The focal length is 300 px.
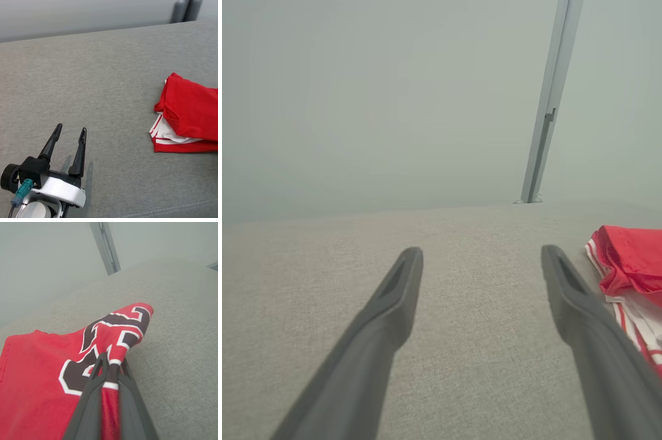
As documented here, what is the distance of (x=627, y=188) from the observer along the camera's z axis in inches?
37.50

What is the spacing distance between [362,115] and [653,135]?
85.8 centimetres

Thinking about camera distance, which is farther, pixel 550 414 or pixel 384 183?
pixel 384 183

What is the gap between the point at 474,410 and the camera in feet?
0.599

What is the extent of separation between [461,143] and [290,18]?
1.264 ft

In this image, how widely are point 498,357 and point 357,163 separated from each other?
564 mm

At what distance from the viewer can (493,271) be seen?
1.011 ft

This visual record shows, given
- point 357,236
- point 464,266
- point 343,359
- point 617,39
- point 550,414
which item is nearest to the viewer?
point 343,359

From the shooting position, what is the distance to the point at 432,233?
0.383 meters

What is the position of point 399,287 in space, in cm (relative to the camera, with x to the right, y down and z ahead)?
(-1.1, 1.8, 8.2)

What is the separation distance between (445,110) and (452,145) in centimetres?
8.0

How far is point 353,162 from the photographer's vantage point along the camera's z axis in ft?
2.238

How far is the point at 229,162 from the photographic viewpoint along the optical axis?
0.622m

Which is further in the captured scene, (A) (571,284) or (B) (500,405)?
(B) (500,405)

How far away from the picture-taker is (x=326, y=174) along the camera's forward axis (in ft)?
2.224

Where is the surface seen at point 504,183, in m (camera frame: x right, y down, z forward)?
(0.169, -0.099, 0.811)

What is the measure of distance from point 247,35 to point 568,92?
2.209ft

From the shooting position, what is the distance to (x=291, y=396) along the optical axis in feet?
0.620

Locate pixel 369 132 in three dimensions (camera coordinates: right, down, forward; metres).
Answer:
(-0.148, -0.182, 0.663)

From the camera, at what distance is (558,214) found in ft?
1.538

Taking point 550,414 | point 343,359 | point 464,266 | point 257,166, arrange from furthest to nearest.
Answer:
point 257,166 → point 464,266 → point 550,414 → point 343,359

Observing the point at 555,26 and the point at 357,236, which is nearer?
the point at 357,236
